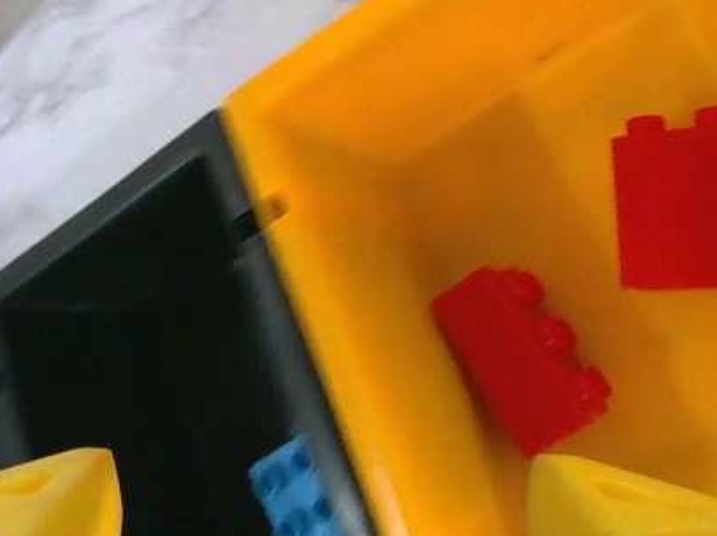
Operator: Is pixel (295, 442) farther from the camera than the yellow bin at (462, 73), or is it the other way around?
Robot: pixel (295, 442)
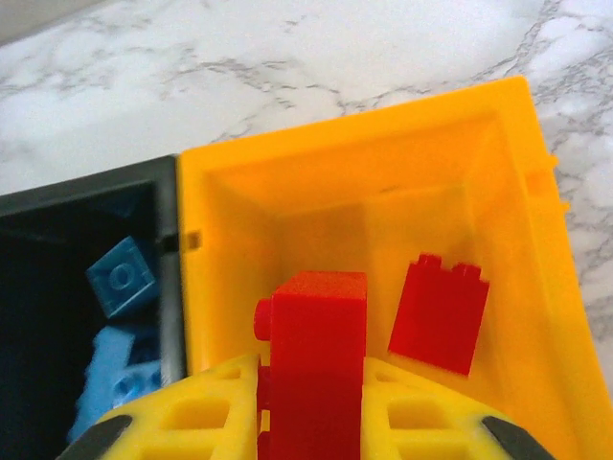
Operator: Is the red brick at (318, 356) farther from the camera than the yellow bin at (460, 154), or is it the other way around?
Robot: yellow bin
